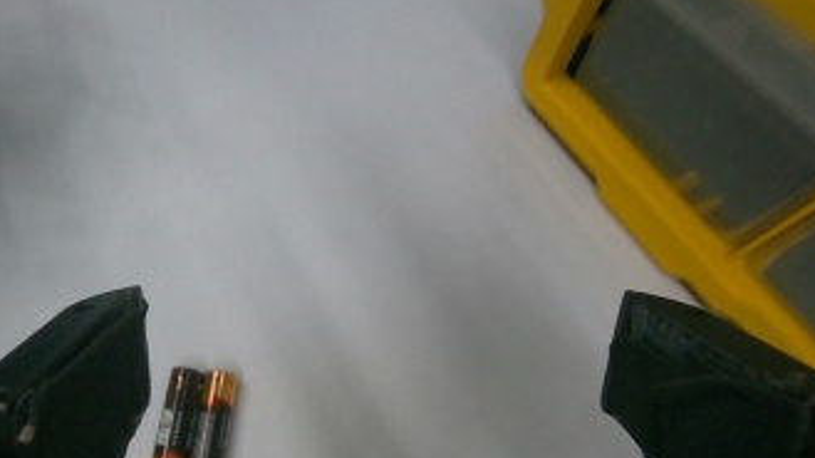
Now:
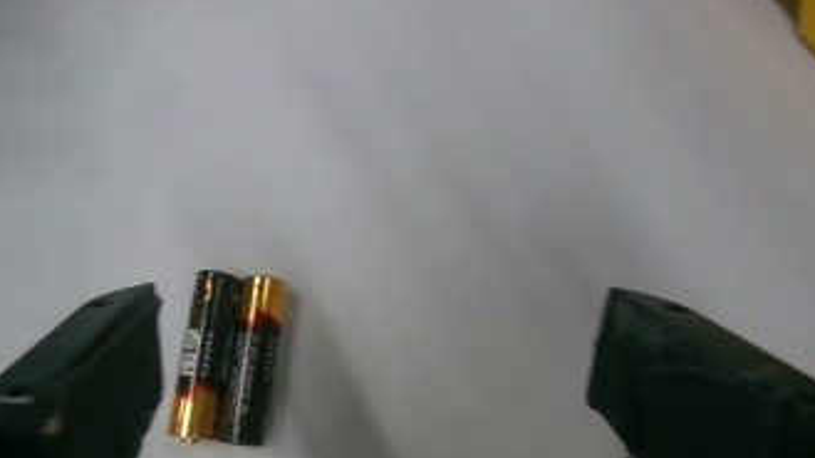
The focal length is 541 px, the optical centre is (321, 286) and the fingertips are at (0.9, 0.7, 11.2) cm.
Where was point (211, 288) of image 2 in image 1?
[182, 380]
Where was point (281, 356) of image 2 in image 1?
[231, 429]
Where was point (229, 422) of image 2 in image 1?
out of view
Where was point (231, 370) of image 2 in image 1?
[194, 440]
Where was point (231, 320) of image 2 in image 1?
[195, 404]
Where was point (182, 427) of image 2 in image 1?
out of view
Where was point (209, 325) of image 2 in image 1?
[179, 407]
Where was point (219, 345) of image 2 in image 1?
[186, 422]
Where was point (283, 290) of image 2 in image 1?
[234, 381]
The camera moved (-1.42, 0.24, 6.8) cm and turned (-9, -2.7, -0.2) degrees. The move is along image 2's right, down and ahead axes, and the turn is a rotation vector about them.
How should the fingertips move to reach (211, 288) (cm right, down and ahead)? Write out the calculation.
Same point in image 1: (182, 380)
Lens distortion: small
Without the rotation = (182, 380) rotated by (9, 2.7, 0.2) degrees = (211, 293)
Shift in y = 293 - 288 = 5 px, too small to triangulate
Estimated depth ≈ 16.1 cm
Right of the camera = (x - centre x) × depth / focal length = (211 - 321) × 16.1 / 541 = -3.3 cm
Down from the camera = (y - centre y) × depth / focal length = (288 - 286) × 16.1 / 541 = 0.1 cm
Offset = (right, down, depth) - fingertips = (-3.3, 0.1, 16.1) - (0.9, 0.7, 11.2) = (-4.2, -0.6, 4.9) cm
Would the fingertips close on that exact spot? no
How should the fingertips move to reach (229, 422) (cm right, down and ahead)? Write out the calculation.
Same point in image 1: out of view, so can't triangulate
Estimated depth ≈ 15.2 cm
Right of the camera = (x - centre x) × depth / focal length = (229 - 321) × 15.2 / 541 = -2.6 cm
Down from the camera = (y - centre y) × depth / focal length = (422 - 286) × 15.2 / 541 = 3.8 cm
Offset = (right, down, depth) - fingertips = (-2.6, 3.8, 15.2) - (0.9, 0.7, 11.2) = (-3.5, 3.1, 4.0) cm
Would the fingertips close on that exact spot? no
